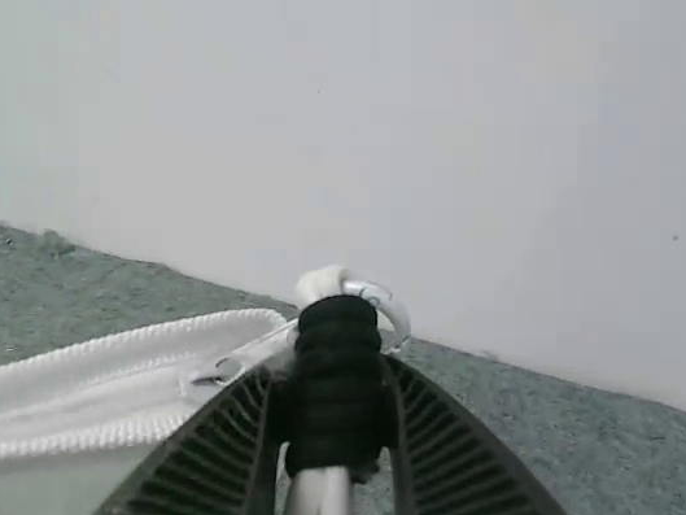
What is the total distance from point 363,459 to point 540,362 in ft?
1.176

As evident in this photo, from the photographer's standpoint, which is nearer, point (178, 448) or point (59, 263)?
point (178, 448)

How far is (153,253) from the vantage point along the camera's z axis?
1.632ft

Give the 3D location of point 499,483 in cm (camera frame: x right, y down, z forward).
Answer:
(2.3, 3.3, 8.6)

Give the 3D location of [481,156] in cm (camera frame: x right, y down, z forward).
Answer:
(9.2, -6.7, 38.2)

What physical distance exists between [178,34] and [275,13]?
0.072m

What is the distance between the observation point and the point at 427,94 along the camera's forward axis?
0.374 metres

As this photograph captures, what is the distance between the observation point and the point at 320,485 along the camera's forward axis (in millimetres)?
111

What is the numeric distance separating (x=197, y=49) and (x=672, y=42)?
297mm

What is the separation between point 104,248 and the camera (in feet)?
1.670

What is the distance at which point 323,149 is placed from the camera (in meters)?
0.415

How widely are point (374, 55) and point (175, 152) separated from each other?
0.171m

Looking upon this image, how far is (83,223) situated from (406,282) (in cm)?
27.4

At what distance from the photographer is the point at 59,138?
1.546 feet

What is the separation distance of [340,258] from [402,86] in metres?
0.141

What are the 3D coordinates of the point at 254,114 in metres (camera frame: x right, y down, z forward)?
(-0.062, -0.101, 0.416)

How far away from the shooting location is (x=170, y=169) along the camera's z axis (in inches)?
18.01

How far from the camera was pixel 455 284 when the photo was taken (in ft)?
1.419

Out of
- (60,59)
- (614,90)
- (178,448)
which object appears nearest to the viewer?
(178,448)

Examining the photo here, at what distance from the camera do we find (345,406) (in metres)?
0.115

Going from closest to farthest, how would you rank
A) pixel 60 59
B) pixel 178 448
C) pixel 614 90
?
pixel 178 448 < pixel 614 90 < pixel 60 59

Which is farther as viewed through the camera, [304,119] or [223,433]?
[304,119]

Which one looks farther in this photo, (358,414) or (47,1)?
(47,1)
